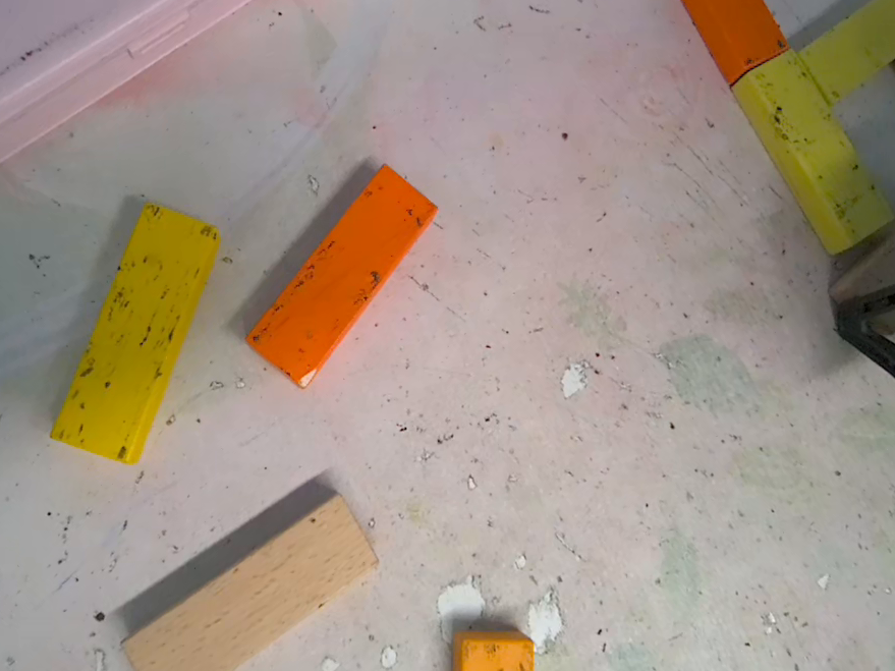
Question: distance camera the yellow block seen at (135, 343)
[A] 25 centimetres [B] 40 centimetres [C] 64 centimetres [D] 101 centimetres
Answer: [A]

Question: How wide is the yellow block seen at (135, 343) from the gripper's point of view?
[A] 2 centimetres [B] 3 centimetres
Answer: [B]

